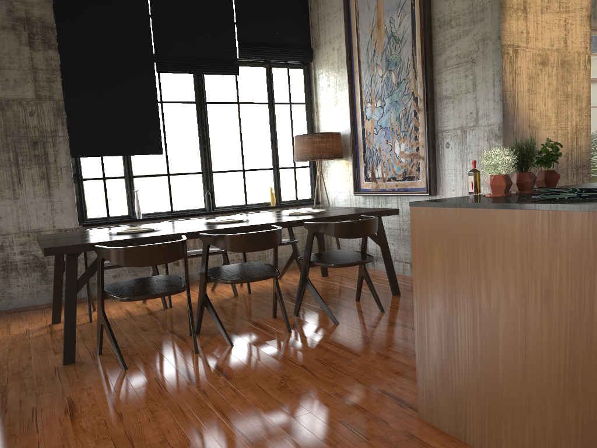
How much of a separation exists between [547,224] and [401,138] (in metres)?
4.76

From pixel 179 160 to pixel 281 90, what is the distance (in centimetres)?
205

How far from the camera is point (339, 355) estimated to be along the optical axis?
4.14 m

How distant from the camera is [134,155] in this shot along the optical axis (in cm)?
724

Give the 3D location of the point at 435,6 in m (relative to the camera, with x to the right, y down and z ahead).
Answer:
(1.60, -2.72, 6.02)

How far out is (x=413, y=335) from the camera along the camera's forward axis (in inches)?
178

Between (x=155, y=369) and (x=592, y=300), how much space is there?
3192mm

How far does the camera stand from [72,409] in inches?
136

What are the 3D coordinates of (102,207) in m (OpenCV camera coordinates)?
(-2.72, -0.46, 7.16)

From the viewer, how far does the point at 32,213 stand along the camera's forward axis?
262 inches

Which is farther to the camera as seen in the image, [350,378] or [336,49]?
[336,49]

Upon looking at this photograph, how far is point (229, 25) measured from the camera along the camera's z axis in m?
7.74

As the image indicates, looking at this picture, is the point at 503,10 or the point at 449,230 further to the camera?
the point at 503,10

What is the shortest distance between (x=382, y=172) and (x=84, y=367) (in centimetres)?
456

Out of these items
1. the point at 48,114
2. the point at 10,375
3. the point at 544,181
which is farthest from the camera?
the point at 48,114

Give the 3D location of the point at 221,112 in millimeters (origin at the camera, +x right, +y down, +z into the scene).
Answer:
(-1169, -1948, 7882)

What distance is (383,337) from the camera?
451cm

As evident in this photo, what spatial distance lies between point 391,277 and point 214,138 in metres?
3.60

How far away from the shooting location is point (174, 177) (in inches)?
299

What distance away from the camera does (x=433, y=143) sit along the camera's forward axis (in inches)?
246

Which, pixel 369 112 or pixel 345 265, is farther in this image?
pixel 369 112

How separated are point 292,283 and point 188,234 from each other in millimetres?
2547

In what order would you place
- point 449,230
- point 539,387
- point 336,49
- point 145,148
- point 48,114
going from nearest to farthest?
1. point 539,387
2. point 449,230
3. point 48,114
4. point 145,148
5. point 336,49
